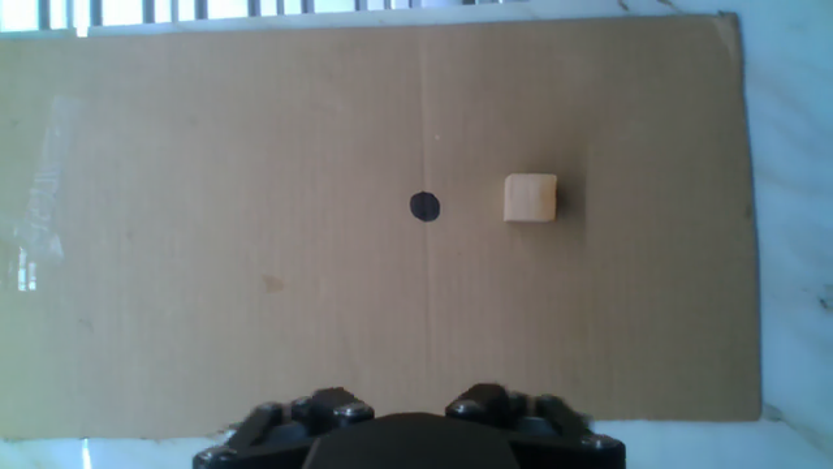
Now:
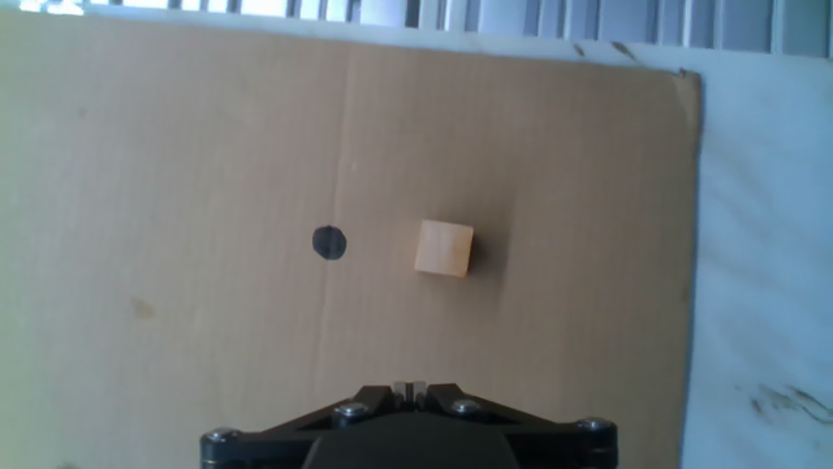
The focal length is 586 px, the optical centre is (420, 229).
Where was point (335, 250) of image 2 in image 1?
[431, 213]
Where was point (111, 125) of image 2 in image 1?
[216, 128]
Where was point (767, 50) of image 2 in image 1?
out of view
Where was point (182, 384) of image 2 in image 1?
[313, 348]
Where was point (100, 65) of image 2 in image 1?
[198, 76]
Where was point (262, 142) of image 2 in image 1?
[351, 126]
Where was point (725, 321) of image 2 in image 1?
[787, 231]
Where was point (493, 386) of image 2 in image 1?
[587, 315]
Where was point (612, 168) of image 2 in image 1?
[669, 108]
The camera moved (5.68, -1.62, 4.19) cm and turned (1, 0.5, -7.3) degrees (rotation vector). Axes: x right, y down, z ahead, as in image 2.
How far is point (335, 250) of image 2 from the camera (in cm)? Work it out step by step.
Match in image 1: (431, 213)
Lens distortion: small
With the camera's turn undone = (431, 213) rotated by (-1, -0.5, 7.3) degrees = (427, 224)
Parallax in x = 427 - 335 = 92 px
Pixels from centre = 427 - 420 = 7 px
Depth = (focal length * move right - pixels from centre * move ahead) / parallax = (586 * 5.68 - 7 * 4.19) / 92 = (3328.48 - 29.33) / 92 = 3299.15 / 92 = 35.9 cm
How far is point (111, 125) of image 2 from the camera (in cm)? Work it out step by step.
Match in image 1: (216, 128)
Lens distortion: small
With the camera's turn undone = (216, 128) rotated by (-1, -0.5, 7.3) degrees = (225, 113)
Parallax in x = 225 - 111 = 114 px
Pixels from centre = 225 - 420 = -195 px
Depth = (focal length * move right - pixels from centre * move ahead) / parallax = (586 * 5.68 - (-195) * 4.19) / 114 = (3328.48 - (-817.05)) / 114 = 4145.53 / 114 = 36.4 cm
